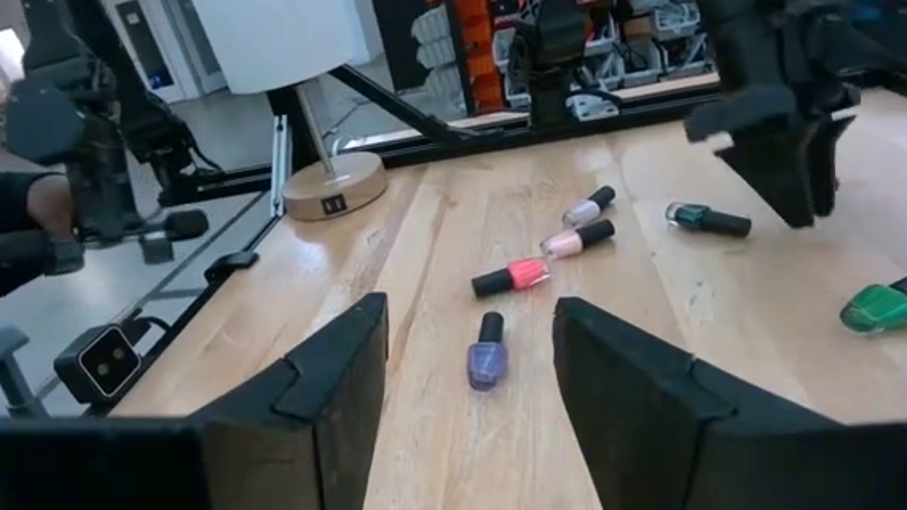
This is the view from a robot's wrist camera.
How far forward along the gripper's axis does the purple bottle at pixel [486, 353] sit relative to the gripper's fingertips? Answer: 188 mm forward.
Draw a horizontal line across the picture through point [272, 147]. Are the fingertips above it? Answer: No.
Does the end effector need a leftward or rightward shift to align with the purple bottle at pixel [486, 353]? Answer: The answer is right.
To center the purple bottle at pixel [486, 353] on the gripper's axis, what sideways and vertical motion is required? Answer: You'd move 34 mm right and 138 mm down.
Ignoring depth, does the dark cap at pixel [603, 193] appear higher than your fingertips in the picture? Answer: Yes.
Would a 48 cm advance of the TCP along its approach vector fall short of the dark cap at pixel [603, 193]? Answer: no
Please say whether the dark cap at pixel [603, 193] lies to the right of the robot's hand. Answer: yes
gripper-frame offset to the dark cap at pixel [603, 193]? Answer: Move 166 mm right, 87 mm down and 375 mm forward.
